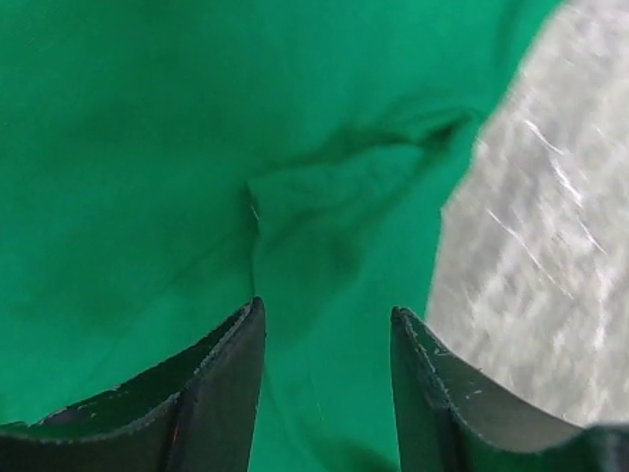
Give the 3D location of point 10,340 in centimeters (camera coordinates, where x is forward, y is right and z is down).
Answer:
(15.5, -8.4, 2.9)

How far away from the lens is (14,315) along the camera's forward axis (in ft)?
0.504

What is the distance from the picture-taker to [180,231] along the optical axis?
16.1cm

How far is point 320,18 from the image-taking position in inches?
6.10

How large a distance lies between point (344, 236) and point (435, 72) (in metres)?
0.059

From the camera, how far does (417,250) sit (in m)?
0.190

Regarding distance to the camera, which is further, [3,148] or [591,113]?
[591,113]

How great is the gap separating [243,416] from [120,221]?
0.067 m

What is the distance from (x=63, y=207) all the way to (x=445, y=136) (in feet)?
0.380

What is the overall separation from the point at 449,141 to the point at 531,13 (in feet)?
0.160

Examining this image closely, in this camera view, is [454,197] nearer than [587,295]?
Yes

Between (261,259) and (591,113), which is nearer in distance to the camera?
(261,259)

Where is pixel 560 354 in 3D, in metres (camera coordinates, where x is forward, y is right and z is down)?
(0.233, 0.108, 0.052)

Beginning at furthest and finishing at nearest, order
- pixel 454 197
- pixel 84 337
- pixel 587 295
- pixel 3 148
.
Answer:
1. pixel 587 295
2. pixel 454 197
3. pixel 84 337
4. pixel 3 148

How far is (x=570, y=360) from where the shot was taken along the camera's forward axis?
23.6cm

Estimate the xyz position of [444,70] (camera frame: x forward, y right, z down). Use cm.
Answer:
(17.2, 4.1, -5.2)

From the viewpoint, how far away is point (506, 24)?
17.4cm

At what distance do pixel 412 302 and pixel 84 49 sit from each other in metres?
0.129

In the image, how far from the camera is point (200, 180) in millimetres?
158

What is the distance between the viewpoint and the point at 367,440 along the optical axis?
20.9cm

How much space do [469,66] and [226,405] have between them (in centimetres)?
12.9

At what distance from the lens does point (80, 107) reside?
143mm

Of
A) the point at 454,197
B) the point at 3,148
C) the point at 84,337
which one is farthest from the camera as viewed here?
the point at 454,197
